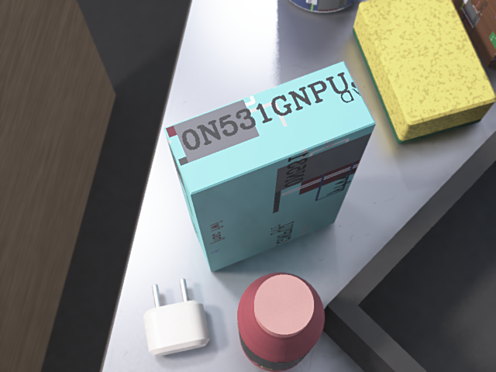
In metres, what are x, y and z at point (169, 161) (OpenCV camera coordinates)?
(-0.058, -0.018, 0.500)

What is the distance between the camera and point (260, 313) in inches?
13.27

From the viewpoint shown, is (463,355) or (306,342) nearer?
(306,342)

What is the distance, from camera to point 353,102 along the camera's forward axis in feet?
1.07

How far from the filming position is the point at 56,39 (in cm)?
107.1

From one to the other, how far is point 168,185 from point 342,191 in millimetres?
141

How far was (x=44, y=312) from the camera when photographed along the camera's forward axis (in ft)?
4.06

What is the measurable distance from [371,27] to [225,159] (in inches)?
9.01

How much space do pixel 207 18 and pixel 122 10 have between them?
1055 millimetres

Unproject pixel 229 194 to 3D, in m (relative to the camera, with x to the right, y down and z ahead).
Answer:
(-0.009, 0.004, 0.332)

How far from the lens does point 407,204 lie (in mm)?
488

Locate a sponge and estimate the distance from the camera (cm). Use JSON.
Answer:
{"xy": [422, 67], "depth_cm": 48.2}

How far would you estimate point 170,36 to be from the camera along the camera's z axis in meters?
1.51

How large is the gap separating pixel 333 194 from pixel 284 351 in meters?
0.10

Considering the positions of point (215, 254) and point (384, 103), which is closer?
point (215, 254)

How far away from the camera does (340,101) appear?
1.067 ft

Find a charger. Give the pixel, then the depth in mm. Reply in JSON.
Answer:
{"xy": [175, 325], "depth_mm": 438}

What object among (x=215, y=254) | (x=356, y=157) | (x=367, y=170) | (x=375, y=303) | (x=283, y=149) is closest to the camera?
(x=283, y=149)

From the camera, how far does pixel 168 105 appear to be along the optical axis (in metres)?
0.52
